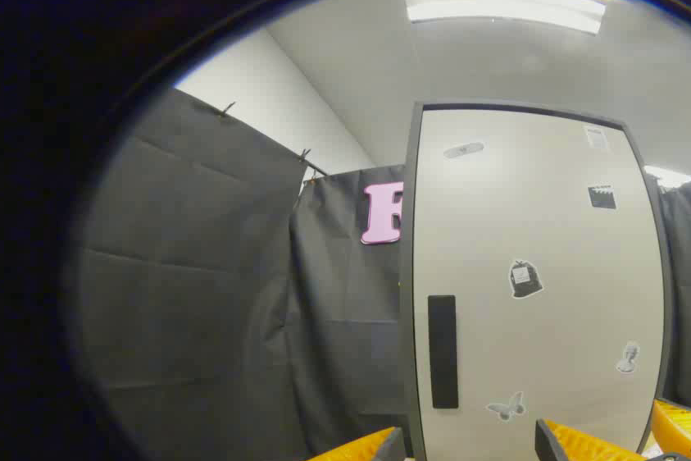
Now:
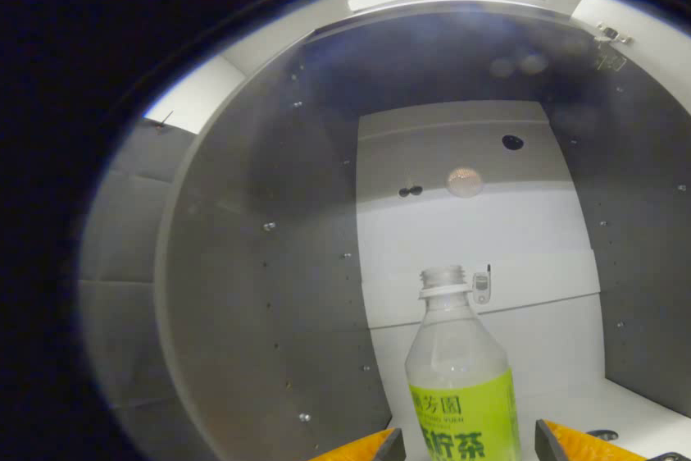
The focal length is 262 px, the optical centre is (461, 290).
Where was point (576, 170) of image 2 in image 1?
hidden
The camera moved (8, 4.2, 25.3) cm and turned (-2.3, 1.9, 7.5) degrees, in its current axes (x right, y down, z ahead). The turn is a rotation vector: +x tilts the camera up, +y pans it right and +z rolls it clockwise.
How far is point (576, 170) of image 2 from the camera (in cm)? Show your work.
Same point in image 1: hidden, so can't triangulate
Estimated depth ≈ 39.4 cm
